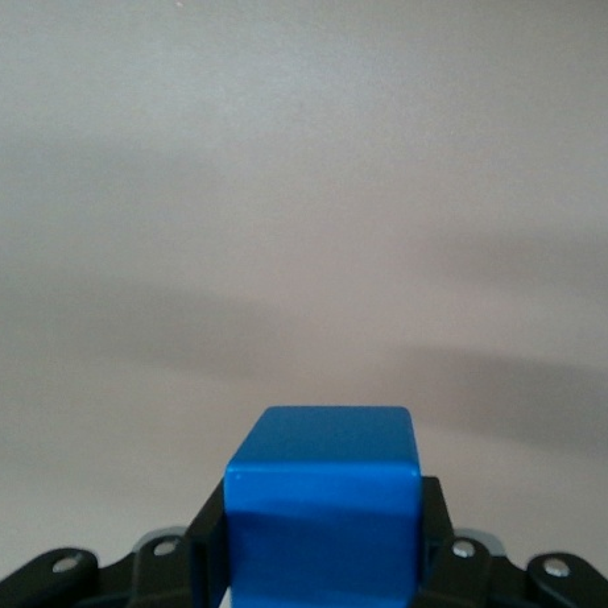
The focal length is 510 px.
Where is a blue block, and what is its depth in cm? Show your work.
Location: (321, 482)
Edge pixels: (228, 519), (420, 519)
Size in the image = 420 - 228 = 192 px
Physical size: about 4.9 cm
Depth = focal length * physical size / size in the image = 510 * 4.9 / 192 = 13.0 cm
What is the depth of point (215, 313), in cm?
33.3
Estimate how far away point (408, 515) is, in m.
0.128
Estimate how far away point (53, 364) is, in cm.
36.3
